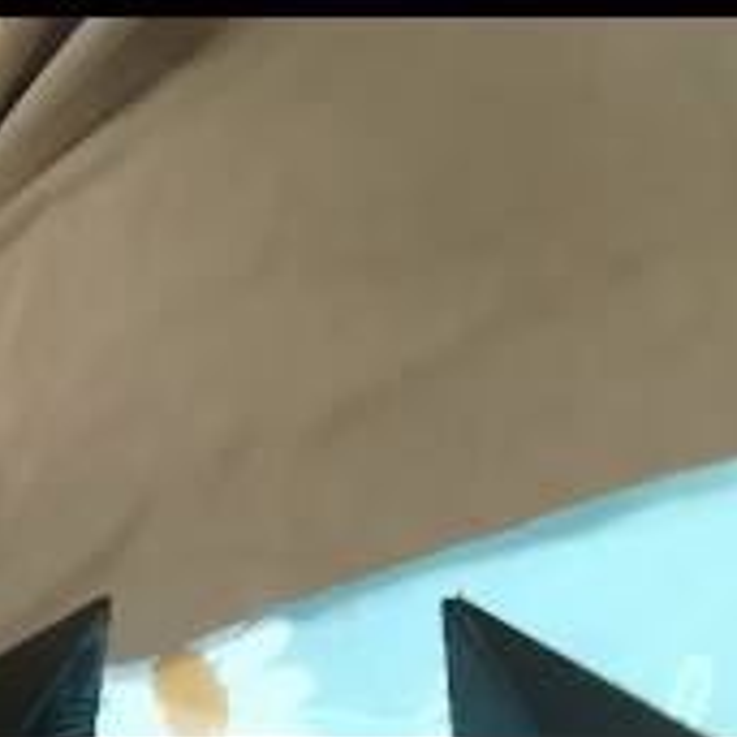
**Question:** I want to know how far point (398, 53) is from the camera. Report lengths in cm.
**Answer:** 28.1

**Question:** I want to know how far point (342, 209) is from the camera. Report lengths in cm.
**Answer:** 29.8

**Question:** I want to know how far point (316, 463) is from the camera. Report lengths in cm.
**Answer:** 31.6

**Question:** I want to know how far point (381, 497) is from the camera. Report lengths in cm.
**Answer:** 30.4

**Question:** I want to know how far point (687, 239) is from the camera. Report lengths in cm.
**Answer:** 24.8

